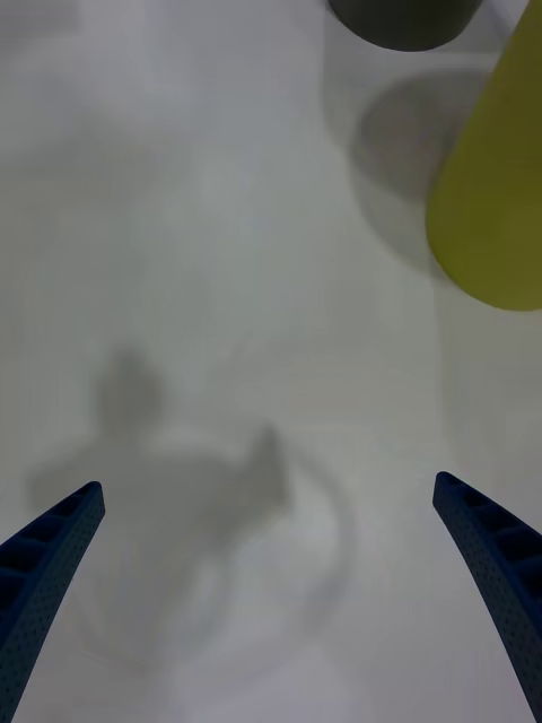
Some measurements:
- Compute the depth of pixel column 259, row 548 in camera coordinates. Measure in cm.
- 32.2 cm, roughly.
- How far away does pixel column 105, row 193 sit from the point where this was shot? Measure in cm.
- Pixel column 105, row 193 sits about 37.2 cm away.
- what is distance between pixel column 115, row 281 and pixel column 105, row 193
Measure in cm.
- I'd say 8.1 cm.
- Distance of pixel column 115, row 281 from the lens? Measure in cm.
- 35.6 cm.
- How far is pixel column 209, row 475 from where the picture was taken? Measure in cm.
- Estimated at 33.0 cm.
